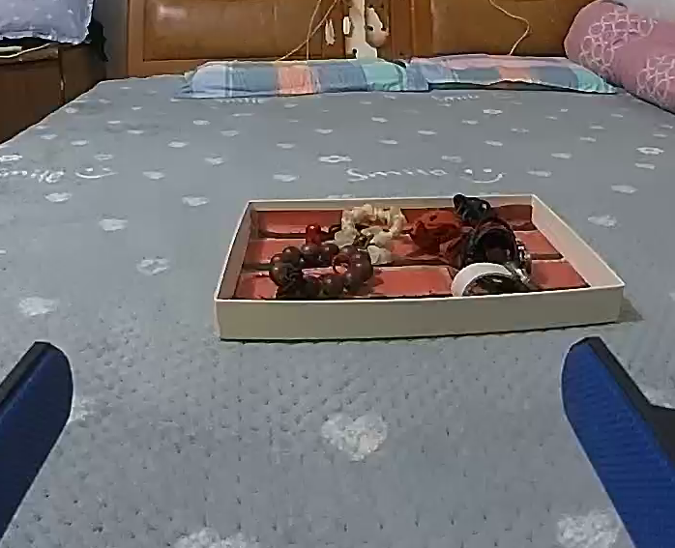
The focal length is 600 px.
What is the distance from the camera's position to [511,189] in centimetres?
82.1

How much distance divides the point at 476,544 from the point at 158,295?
357 mm

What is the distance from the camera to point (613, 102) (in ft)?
4.953

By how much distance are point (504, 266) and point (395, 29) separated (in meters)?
1.707

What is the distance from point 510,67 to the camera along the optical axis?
170.8 cm

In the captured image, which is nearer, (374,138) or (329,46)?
(374,138)

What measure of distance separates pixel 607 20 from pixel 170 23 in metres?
1.518

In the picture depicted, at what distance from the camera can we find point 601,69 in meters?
1.699

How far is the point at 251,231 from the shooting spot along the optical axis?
655mm

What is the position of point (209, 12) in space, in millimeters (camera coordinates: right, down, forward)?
(-448, -906, 1911)

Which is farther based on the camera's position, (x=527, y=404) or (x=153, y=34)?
(x=153, y=34)

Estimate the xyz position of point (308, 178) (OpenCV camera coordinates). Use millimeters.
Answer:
(-42, -141, 875)

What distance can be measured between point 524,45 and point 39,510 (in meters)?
2.094

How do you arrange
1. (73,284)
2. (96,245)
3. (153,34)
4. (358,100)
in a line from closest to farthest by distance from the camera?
1. (73,284)
2. (96,245)
3. (358,100)
4. (153,34)

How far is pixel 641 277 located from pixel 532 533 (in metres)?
0.354

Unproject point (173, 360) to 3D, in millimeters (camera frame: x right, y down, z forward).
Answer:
(-120, 66, 429)

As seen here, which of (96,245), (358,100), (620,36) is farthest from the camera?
(620,36)

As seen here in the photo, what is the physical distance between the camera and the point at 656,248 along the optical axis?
60.4cm

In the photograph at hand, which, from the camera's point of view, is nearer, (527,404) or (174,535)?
(174,535)

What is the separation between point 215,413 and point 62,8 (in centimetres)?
184.2

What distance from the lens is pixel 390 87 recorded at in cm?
163.8

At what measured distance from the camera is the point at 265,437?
36.0 cm

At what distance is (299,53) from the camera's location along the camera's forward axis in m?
1.946
